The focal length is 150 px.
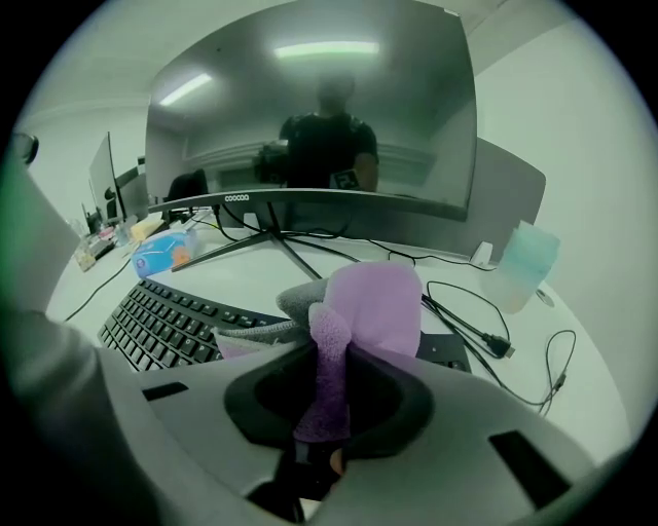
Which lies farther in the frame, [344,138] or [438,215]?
[438,215]

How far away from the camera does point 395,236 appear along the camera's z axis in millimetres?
317

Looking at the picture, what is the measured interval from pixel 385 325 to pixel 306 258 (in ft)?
0.68

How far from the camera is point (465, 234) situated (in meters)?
0.27

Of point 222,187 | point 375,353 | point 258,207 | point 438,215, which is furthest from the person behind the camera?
point 258,207

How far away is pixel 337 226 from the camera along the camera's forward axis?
0.33 m

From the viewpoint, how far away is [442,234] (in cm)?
28.8

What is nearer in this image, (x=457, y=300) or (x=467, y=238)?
(x=457, y=300)

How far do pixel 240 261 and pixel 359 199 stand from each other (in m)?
0.23

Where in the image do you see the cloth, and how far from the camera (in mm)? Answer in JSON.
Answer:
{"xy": [374, 309], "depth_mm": 108}

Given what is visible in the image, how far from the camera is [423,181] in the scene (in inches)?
6.25

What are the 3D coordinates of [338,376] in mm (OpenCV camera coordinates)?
(4, 74, 92)

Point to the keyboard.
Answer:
(166,324)

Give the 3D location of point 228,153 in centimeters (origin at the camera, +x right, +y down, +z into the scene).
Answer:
(-14.8, -15.9, 17.0)

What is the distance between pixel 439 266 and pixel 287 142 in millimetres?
334

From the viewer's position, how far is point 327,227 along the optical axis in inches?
13.22

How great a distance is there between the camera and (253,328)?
13.1 centimetres

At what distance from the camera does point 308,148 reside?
16.1cm

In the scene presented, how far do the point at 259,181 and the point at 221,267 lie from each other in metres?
0.17
